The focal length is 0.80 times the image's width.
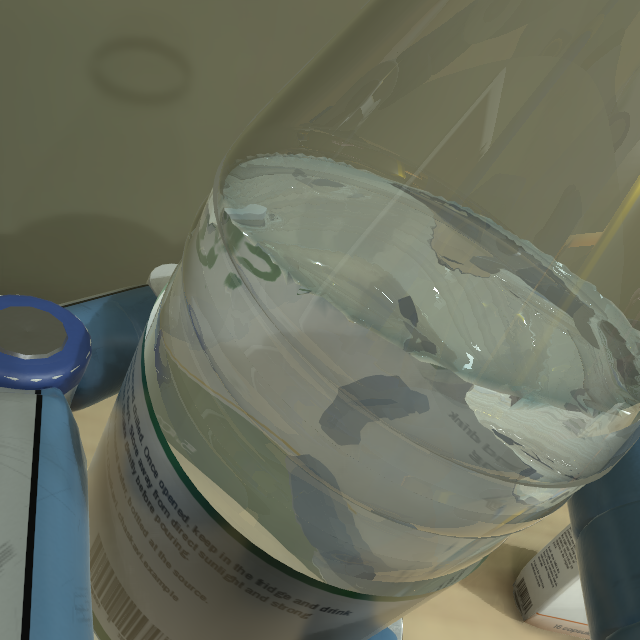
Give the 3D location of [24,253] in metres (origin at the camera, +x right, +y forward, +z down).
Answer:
(-0.136, 0.240, -0.031)

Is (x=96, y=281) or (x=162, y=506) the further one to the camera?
(x=96, y=281)

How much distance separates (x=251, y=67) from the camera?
0.199 m

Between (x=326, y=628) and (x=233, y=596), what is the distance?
12 millimetres

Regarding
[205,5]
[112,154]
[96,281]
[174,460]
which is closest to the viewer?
[174,460]

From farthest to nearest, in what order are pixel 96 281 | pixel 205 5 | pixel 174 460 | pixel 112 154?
1. pixel 96 281
2. pixel 112 154
3. pixel 205 5
4. pixel 174 460

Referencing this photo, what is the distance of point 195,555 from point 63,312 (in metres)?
0.043

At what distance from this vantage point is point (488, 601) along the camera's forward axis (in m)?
0.236

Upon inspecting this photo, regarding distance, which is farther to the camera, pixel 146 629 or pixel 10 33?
pixel 10 33

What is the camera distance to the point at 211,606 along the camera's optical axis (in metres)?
0.065

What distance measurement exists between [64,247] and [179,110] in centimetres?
8.5

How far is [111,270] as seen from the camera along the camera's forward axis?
9.70 inches

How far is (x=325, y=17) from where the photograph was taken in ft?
0.624

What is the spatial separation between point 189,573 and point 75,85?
19.9 cm

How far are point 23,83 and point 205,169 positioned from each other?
73mm

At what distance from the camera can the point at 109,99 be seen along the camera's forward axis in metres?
0.204

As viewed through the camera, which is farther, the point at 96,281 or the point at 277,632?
the point at 96,281

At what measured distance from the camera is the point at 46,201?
0.226 metres

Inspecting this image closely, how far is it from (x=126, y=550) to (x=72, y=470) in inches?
0.60

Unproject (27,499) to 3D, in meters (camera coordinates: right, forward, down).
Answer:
(-0.032, 0.057, 0.020)

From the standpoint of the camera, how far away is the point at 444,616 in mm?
222

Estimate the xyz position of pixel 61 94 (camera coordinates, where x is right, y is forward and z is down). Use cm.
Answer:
(-10.0, 20.2, -8.7)

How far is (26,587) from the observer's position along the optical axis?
5.1 cm
